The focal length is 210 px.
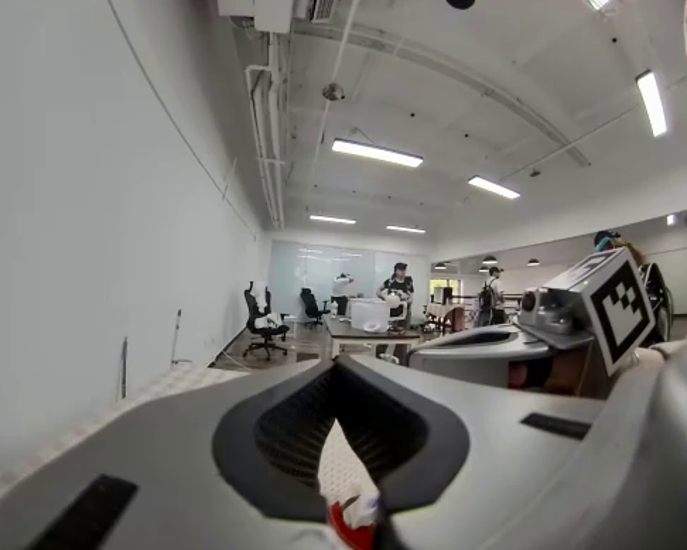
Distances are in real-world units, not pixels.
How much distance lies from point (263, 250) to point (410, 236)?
4049mm

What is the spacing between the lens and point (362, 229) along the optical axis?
5.675 meters

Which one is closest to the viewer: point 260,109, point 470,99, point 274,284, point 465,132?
point 260,109

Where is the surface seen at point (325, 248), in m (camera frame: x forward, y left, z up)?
(5.547, 0.459, 0.708)

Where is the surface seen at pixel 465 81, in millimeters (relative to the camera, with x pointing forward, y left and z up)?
(1741, -1505, 2232)

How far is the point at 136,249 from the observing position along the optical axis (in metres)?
0.881

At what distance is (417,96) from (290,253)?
4.420 meters

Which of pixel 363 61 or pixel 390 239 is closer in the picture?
pixel 363 61

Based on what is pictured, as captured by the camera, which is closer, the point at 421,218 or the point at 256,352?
the point at 256,352

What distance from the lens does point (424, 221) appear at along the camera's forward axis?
586.5cm

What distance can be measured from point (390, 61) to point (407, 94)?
572mm

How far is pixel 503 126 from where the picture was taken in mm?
2384

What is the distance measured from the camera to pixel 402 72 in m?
1.863

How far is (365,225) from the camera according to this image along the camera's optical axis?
5.685 m

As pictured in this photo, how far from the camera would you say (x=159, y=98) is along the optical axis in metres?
0.693

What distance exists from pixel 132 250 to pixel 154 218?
0.276 meters

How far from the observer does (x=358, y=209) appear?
5.648m

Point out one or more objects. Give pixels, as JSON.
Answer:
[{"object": "red garment", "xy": [356, 535]}]
